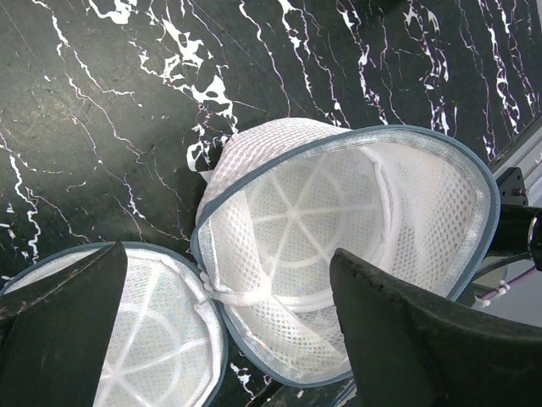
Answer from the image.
How far are the gripper fingertips from the laundry bag at (380, 191) in millimeters? No need to be exact. Spell it out.
Two hundred millimetres

